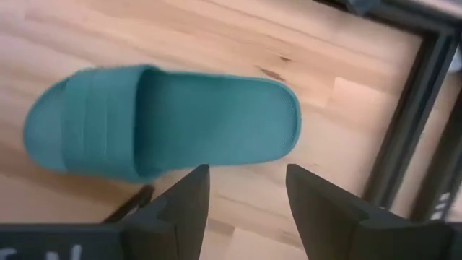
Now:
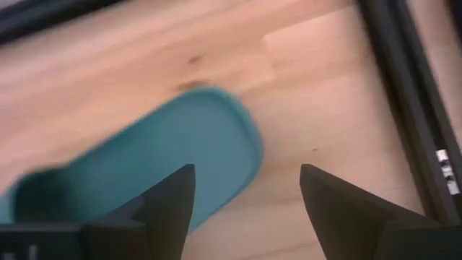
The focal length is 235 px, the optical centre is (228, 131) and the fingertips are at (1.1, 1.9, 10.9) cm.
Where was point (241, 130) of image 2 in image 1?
[289, 127]
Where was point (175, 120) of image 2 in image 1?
[252, 92]
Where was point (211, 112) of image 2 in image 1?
[278, 103]
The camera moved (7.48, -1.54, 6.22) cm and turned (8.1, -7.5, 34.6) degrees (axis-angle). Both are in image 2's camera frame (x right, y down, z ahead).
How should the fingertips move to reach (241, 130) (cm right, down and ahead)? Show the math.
Same point in image 1: (289, 127)
Lens distortion: small
Corrected for the turn = (289, 127) rotated by (-8.1, 7.5, -34.6) degrees = (317, 114)
Shift in x = 317 - 241 = 76 px
Pixels from centre = 317 - 228 = 89 px
Depth = (focal length * move right - pixels from centre * move ahead) / shift = (235 * 7.48 - 89 * 6.22) / 76 = (1757.8 - 553.58) / 76 = 1204.22 / 76 = 15.8 cm
Right of the camera = (x - centre x) * depth / focal length = (241 - 228) * 15.8 / 235 = 0.9 cm
Down from the camera = (y - centre y) * depth / focal length = (130 - 131) * 15.8 / 235 = -0.1 cm
From the fingertips = (right, down, depth) - fingertips = (0.9, -0.1, 15.8) - (1.1, 1.9, 10.9) = (-0.2, -2.0, 4.9) cm
Is that point where the fingertips would close? no
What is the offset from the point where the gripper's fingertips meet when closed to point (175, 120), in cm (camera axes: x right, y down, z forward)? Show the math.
Same point in image 1: (252, 92)
Lens distortion: small
Corrected for the turn = (252, 92) rotated by (-8.1, 7.5, -34.6) degrees = (264, 108)
Shift in x = 264 - 175 = 89 px
Pixels from centre = 264 - 228 = 36 px
Depth = (focal length * move right - pixels from centre * move ahead) / shift = (235 * 7.48 - 36 * 6.22) / 89 = (1757.8 - 223.92) / 89 = 1533.88 / 89 = 17.2 cm
Right of the camera = (x - centre x) * depth / focal length = (175 - 228) * 17.2 / 235 = -3.9 cm
Down from the camera = (y - centre y) * depth / focal length = (120 - 131) * 17.2 / 235 = -0.8 cm
From the fingertips = (right, down, depth) - fingertips = (-3.9, -0.8, 17.2) - (1.1, 1.9, 10.9) = (-5.0, -2.7, 6.3) cm
Is that point where the fingertips would close? no
